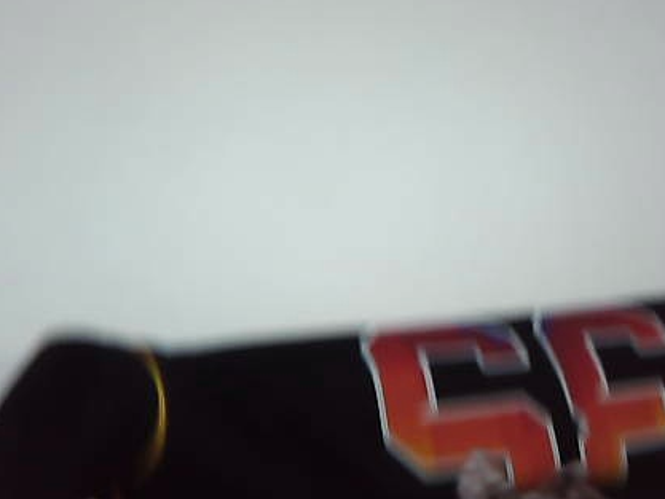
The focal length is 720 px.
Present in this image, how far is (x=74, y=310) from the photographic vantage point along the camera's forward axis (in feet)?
0.89

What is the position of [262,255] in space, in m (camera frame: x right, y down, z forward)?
(-0.030, 0.003, 0.306)

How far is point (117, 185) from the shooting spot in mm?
296

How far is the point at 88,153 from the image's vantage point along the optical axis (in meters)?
0.30

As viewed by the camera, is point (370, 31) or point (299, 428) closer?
point (299, 428)

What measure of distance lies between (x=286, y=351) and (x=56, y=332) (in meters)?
0.09

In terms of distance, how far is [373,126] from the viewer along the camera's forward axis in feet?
1.16

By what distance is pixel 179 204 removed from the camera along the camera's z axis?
30.2 cm

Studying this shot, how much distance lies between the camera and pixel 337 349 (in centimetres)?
28.7

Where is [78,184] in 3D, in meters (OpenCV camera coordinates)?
(-0.102, -0.026, 0.291)

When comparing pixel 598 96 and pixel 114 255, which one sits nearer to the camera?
pixel 114 255

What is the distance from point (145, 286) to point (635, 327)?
0.23 m

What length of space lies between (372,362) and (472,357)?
0.05 m

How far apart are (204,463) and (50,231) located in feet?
0.35

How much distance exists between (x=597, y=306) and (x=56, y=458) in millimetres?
251

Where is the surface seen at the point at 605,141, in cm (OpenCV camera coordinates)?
(15.4, -6.1, 40.9)

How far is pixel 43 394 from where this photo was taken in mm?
239

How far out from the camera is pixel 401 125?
36.1cm

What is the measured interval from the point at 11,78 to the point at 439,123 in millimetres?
200

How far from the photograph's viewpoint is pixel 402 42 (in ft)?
1.27

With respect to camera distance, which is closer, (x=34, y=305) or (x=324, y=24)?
(x=34, y=305)
